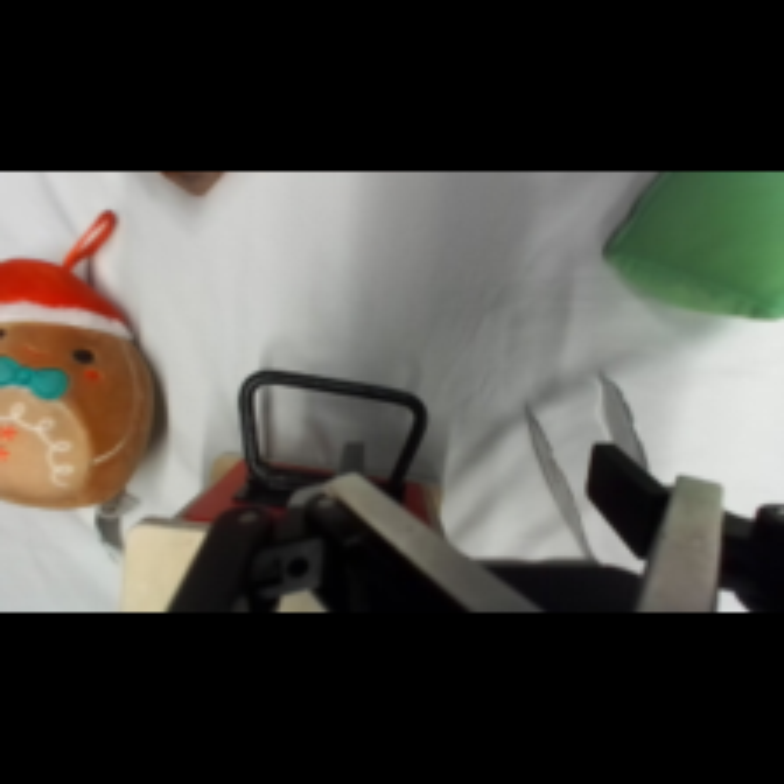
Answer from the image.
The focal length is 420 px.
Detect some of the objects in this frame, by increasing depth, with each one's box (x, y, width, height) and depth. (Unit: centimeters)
- green fabric object: [0, 357, 70, 45], 21.7 cm
- gingerbread plush toy: [0, 214, 154, 294], 22.2 cm
- green fabric object: [606, 172, 178, 146], 24.7 cm

